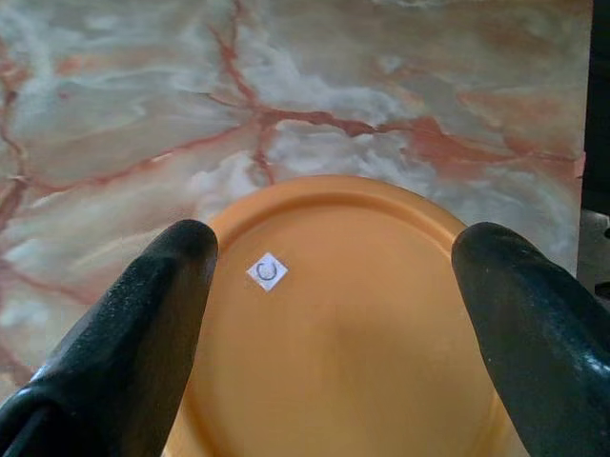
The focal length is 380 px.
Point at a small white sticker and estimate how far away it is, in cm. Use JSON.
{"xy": [267, 272], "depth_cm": 14.6}
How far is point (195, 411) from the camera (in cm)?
11.7
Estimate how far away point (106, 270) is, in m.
0.198
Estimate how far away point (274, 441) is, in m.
0.117
